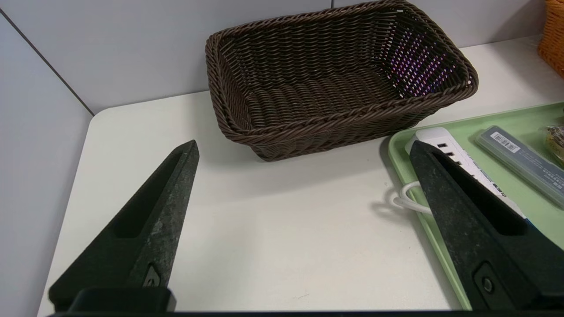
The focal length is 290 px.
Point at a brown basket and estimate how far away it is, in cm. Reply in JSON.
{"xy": [329, 77], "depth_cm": 45.8}
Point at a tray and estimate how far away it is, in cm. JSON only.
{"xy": [521, 121], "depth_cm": 39.2}
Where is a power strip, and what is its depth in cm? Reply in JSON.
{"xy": [435, 137], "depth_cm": 34.8}
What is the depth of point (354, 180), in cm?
36.1
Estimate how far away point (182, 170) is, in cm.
10.0
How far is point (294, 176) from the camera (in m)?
0.371
